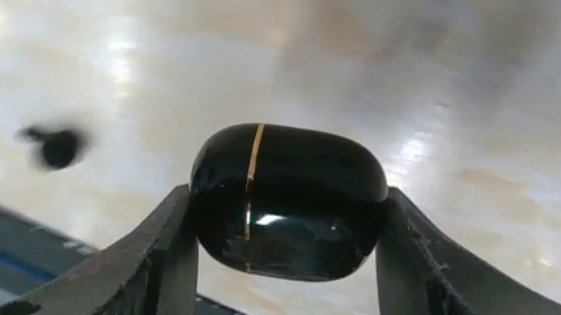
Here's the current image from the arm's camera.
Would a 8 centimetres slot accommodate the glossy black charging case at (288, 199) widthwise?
yes
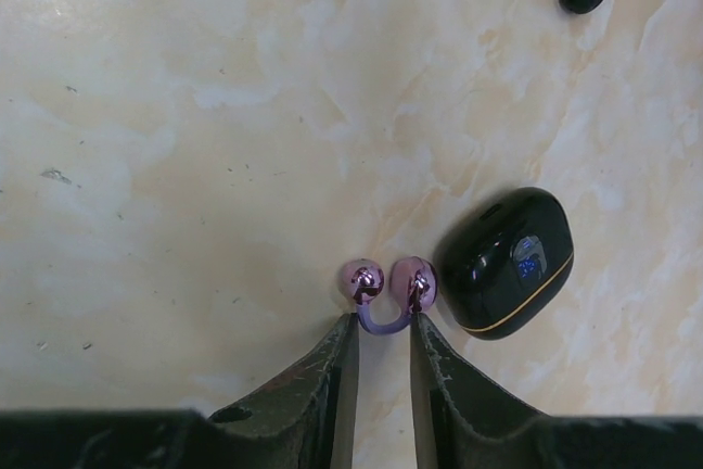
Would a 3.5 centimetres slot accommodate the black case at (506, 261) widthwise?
no
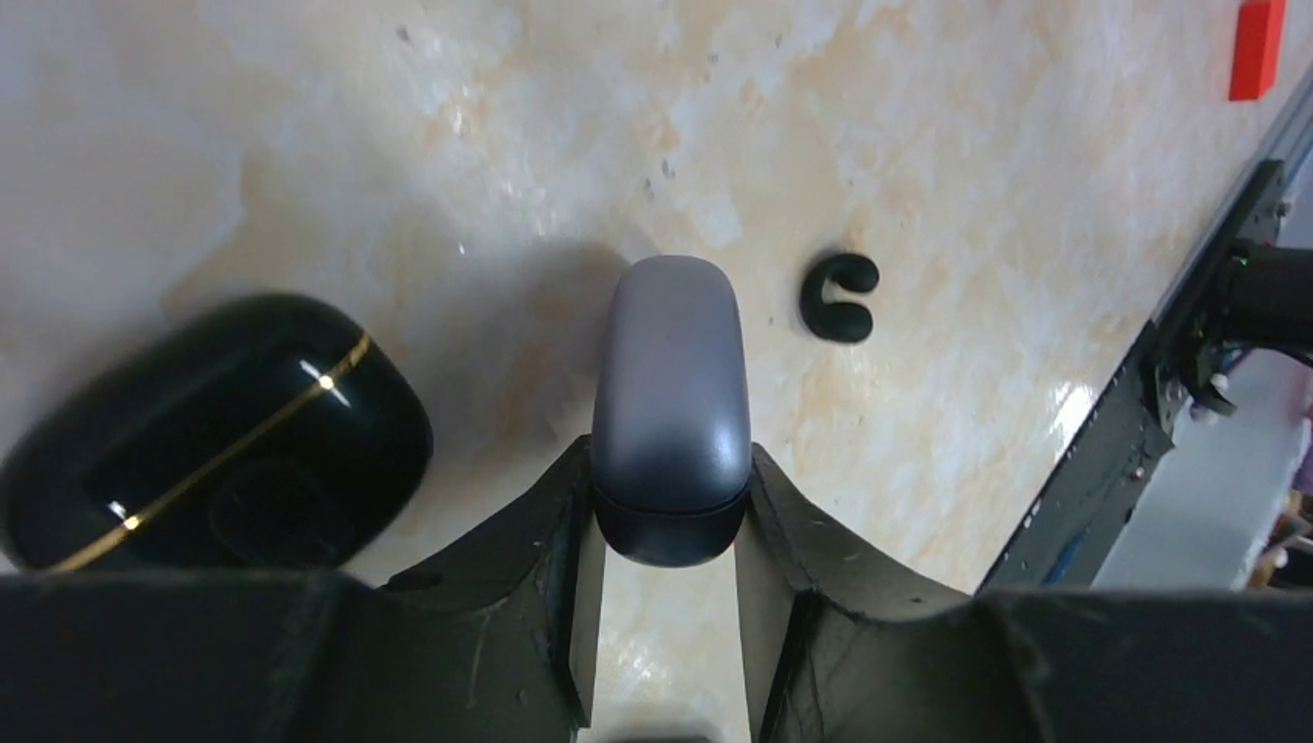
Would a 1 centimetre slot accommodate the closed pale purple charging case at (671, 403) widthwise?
no
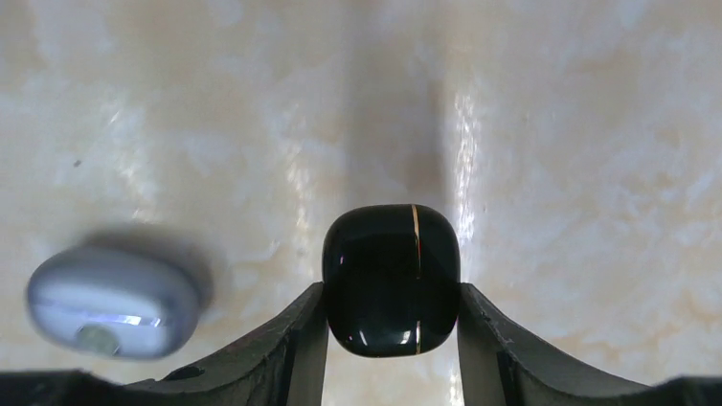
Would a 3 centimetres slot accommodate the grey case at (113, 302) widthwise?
no
